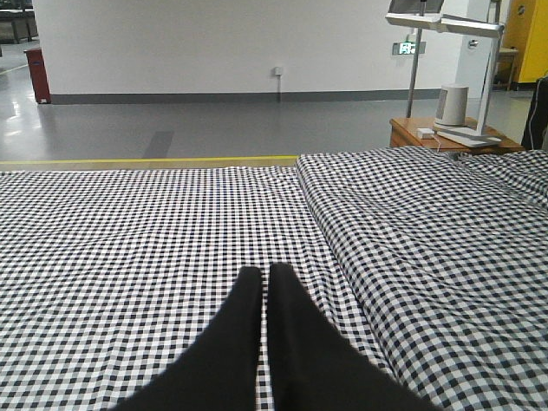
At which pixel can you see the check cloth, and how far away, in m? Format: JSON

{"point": [154, 249], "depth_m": 0.99}

